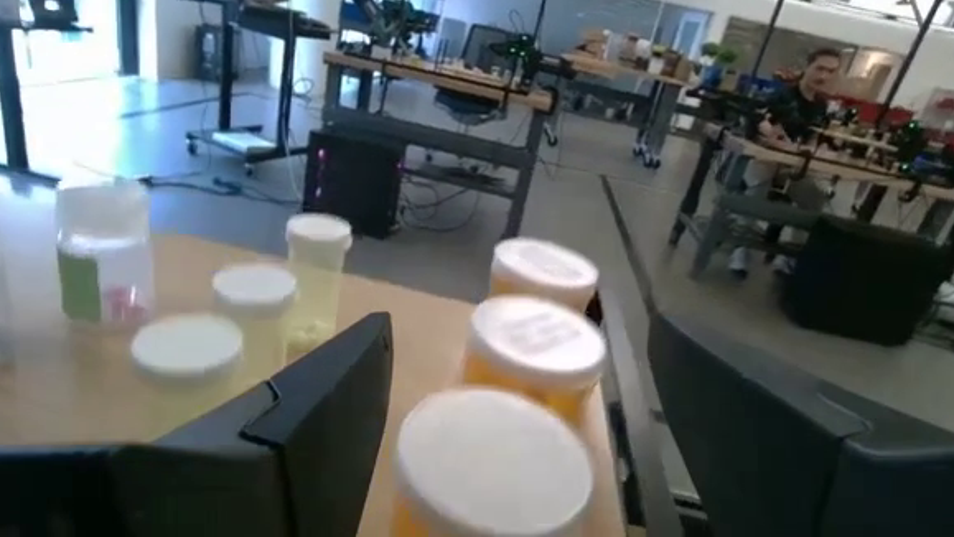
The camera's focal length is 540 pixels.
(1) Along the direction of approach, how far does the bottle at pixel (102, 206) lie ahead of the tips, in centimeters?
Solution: 11.6 cm ahead.
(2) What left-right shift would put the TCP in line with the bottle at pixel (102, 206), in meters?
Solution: My estimate is 0.168 m left.
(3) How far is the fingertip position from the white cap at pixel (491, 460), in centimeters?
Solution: 3.3 cm from the fingertips.
